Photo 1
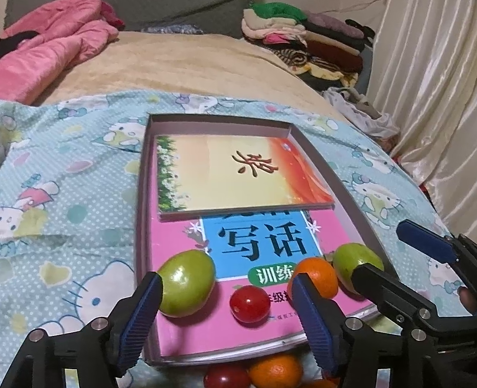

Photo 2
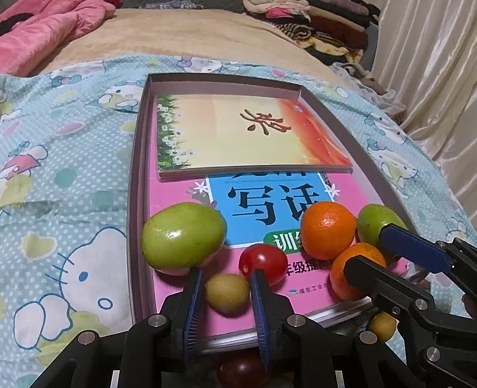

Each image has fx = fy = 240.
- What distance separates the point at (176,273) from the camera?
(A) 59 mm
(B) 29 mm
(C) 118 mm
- C
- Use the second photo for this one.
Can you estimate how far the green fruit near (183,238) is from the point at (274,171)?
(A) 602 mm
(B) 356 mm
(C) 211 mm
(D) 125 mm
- D
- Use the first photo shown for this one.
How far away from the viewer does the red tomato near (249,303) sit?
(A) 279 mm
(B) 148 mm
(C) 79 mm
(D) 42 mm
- B
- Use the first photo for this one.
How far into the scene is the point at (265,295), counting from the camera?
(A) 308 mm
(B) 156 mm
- B
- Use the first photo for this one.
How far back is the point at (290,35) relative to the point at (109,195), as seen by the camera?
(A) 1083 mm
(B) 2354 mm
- A
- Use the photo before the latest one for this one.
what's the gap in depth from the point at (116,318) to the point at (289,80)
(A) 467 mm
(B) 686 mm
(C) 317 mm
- B
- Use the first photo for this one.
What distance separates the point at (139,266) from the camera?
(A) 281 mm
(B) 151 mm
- B
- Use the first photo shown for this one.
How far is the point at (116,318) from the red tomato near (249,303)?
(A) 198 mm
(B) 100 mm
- B
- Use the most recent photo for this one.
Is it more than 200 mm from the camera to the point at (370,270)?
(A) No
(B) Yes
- A
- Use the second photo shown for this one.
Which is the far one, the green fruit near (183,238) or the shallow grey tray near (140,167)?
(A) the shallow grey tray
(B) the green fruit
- A
